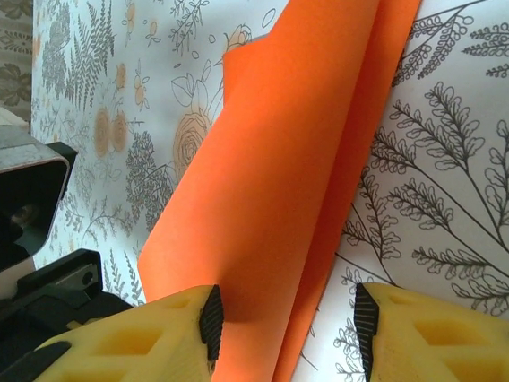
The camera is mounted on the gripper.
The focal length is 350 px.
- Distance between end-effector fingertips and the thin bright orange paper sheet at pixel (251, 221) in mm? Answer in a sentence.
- The gap from the gripper tips to the thin bright orange paper sheet at pixel (251, 221) is around 24 mm.
